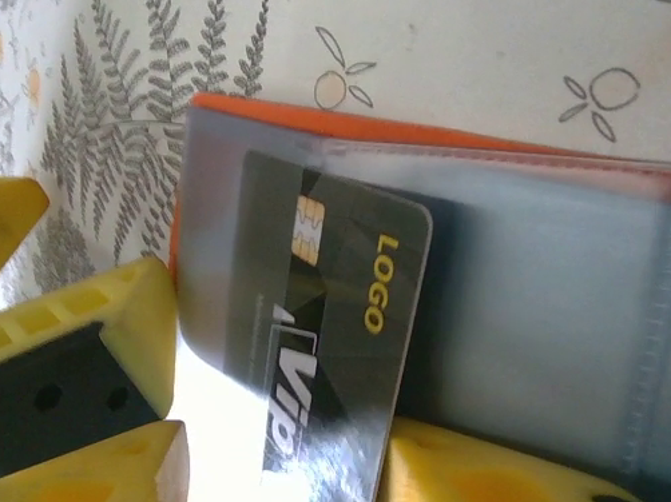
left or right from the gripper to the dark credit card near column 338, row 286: right
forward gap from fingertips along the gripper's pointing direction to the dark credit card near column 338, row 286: 0.4 in
